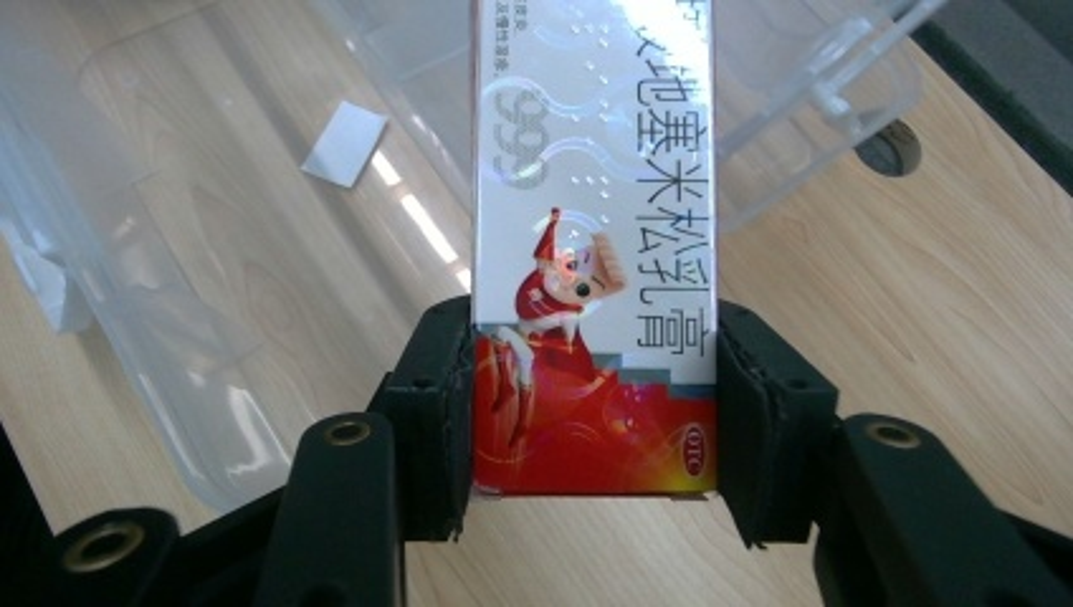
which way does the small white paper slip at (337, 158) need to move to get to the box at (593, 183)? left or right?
Right.
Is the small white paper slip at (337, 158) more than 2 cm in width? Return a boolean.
True
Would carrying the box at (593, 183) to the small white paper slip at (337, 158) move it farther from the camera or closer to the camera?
Farther.
